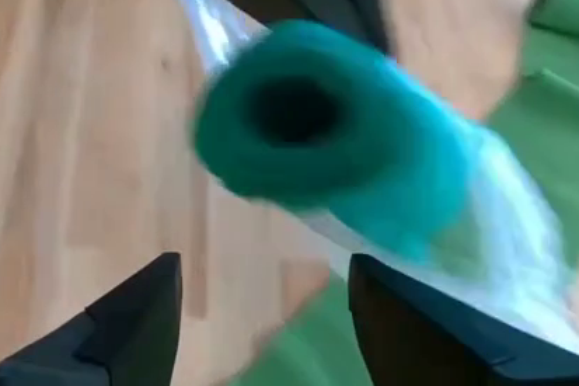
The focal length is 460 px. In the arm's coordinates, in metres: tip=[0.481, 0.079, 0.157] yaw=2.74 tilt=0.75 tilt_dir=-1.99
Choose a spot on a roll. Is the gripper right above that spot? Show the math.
Roll: pixel (330, 138)
Spot straight below the gripper: (238, 335)
Offset right in the image: about 0.011 m
Offset up in the image: about 0.023 m
Image right, in the arm's axes = (cos(yaw), sin(yaw)) = (cos(2.74), sin(2.74)) = (-0.920, 0.391)
Image up, in the arm's axes = (-sin(yaw), cos(yaw)) = (-0.391, -0.920)
Move = offset right * image right + offset up * image up = 0.011 * (-0.920, 0.391) + 0.023 * (-0.391, -0.920) = (-0.019, -0.017) m
New position = tip + move = (0.481, 0.079) + (-0.019, -0.017) = (0.462, 0.062) m
Length of the move = sqrt((-0.019)^2 + (-0.017)^2) = 0.025 m
Lined up (within 0.02 m)? 0.025 >= 0.02, so no
